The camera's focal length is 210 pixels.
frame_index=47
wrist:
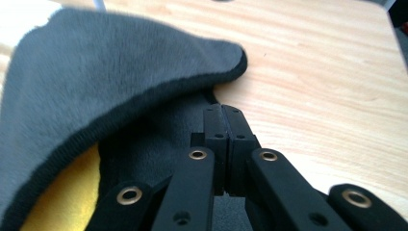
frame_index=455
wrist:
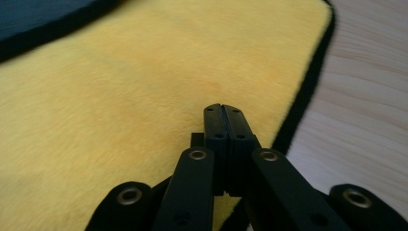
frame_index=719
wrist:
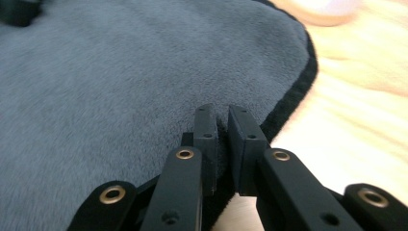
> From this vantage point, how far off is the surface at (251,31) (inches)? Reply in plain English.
I'd say 5.3 in.
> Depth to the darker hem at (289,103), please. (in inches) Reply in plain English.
About 4.2 in.
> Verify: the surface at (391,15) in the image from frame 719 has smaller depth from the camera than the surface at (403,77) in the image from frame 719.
Nope
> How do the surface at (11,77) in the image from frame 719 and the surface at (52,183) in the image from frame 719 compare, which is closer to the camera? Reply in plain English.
The surface at (52,183) in the image from frame 719 is nearer the lens.
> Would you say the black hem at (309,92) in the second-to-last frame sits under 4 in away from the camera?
Nope
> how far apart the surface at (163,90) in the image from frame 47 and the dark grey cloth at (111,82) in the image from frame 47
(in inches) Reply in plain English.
Estimated: 1.2 in.
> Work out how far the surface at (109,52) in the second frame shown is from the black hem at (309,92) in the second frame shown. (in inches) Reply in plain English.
That's roughly 4.9 in.
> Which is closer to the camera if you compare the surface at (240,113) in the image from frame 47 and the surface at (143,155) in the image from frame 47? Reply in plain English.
The surface at (240,113) in the image from frame 47 is closer.
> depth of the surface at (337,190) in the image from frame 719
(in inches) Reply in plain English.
4.2 in or so.
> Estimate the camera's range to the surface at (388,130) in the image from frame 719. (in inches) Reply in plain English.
That's 4.9 in.
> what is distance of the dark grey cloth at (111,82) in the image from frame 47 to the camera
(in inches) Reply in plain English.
I'd say 4.3 in.
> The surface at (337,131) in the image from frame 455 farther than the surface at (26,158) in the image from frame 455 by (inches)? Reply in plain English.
By about 1.3 in.
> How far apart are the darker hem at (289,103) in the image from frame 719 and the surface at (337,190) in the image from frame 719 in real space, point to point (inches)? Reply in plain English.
The distance is about 2.0 in.
